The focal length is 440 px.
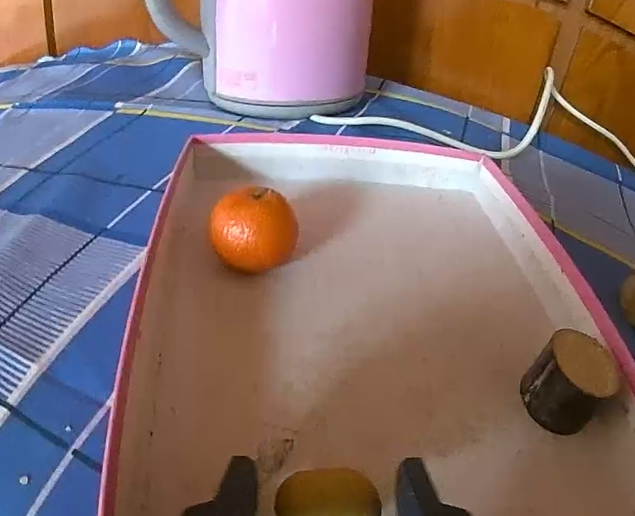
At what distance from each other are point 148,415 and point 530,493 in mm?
137

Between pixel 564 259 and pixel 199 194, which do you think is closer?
pixel 564 259

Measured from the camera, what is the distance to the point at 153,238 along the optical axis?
0.561 feet

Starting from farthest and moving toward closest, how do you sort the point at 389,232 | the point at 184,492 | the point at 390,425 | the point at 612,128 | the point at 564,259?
the point at 612,128, the point at 389,232, the point at 564,259, the point at 390,425, the point at 184,492

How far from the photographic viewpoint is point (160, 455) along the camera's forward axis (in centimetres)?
12.8

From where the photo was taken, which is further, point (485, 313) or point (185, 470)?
point (485, 313)

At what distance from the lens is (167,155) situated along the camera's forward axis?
11.83 inches

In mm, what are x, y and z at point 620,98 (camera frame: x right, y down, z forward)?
(338, -204, 399)

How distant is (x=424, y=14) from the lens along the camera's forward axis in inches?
17.35

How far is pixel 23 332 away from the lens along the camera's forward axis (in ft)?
0.540

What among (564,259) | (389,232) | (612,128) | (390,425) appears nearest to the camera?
(390,425)

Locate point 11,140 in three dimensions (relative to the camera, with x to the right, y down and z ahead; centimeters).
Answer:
(-28.8, -13.0, 34.1)

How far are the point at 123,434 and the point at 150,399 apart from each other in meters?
0.029

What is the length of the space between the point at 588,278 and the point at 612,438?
0.130 metres

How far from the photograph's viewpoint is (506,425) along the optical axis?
14.8cm

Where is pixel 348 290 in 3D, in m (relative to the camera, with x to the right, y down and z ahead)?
(0.014, 0.015, 0.198)

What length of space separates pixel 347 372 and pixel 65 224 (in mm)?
186

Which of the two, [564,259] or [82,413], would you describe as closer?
[82,413]

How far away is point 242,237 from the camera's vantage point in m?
0.182

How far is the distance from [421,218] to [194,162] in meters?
0.136

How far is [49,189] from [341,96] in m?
0.241

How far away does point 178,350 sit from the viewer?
16.2 centimetres

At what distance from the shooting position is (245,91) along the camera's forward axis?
0.345 m
